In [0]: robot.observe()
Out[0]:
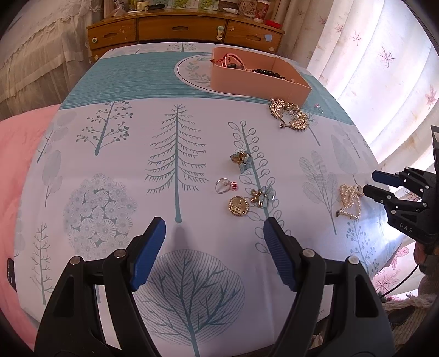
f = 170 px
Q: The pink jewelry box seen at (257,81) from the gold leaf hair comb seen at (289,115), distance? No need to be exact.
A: 8 cm
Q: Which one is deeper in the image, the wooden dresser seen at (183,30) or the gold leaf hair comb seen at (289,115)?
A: The wooden dresser
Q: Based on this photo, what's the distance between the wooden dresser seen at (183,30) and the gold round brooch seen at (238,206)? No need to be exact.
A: 96 cm
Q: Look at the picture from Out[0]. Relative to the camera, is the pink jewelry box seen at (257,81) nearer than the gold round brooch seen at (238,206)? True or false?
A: False
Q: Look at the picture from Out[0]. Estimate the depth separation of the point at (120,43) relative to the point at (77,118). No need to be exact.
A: 46 cm
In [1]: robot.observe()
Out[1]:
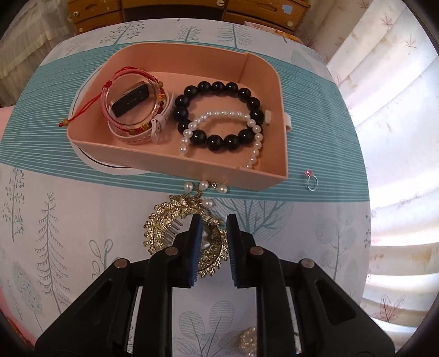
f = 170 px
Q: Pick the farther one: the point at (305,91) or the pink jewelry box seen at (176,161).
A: The point at (305,91)
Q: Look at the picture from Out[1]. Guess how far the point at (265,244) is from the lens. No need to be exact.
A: 14 cm
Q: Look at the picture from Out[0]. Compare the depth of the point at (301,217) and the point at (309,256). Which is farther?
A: The point at (301,217)
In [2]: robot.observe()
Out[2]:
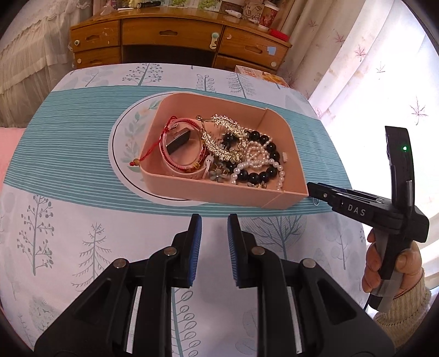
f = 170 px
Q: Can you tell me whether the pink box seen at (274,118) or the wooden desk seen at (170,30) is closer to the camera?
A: The pink box
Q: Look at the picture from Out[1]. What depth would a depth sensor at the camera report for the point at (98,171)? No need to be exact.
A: 13 cm
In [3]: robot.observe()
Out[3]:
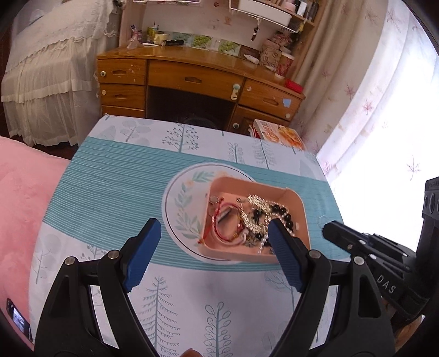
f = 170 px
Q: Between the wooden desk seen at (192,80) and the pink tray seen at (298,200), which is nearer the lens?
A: The pink tray
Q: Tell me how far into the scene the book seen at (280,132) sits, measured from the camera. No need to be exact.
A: 70 cm
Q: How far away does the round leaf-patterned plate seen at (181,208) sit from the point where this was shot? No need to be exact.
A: 27 cm
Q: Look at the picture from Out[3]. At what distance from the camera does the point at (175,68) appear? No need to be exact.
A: 69 cm
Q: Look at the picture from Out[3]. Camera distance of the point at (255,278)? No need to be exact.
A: 21 cm
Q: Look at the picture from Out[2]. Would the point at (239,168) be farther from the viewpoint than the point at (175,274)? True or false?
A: True
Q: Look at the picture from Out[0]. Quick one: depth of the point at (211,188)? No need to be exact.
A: 16 cm
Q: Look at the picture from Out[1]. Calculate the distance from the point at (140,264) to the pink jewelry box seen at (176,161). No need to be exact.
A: 6 cm
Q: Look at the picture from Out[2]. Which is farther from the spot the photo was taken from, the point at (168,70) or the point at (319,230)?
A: The point at (168,70)
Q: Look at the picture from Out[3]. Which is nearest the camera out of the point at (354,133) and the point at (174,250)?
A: The point at (174,250)
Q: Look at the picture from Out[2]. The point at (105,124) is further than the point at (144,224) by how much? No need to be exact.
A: 5 cm
